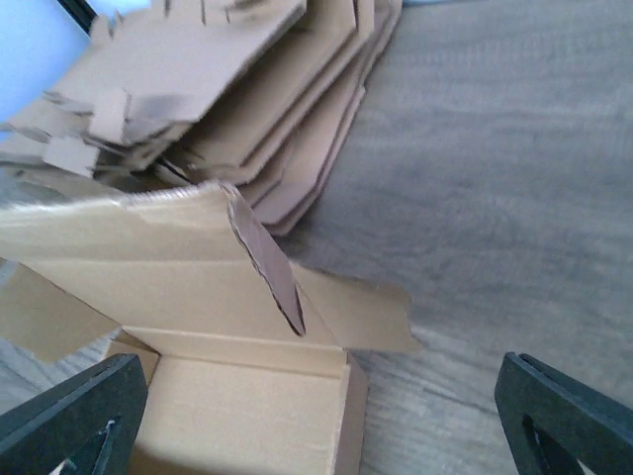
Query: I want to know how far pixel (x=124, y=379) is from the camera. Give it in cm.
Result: 8.5
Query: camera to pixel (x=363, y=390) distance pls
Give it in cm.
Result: 23.7
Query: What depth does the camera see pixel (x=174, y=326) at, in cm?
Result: 24.4
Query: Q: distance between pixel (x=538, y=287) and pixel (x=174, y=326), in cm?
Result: 23.3
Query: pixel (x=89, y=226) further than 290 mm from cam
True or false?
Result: False.
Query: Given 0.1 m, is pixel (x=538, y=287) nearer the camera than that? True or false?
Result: False.
